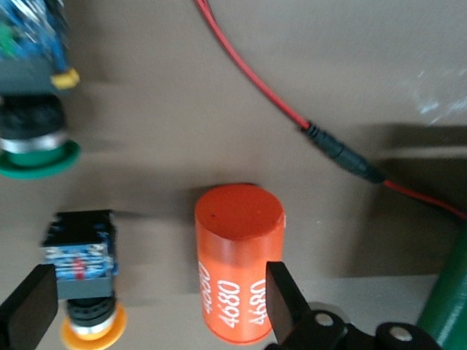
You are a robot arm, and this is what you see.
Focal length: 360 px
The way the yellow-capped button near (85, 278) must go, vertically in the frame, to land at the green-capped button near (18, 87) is up.
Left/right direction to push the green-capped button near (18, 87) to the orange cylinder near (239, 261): right.
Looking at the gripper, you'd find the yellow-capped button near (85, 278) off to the left in this shot.
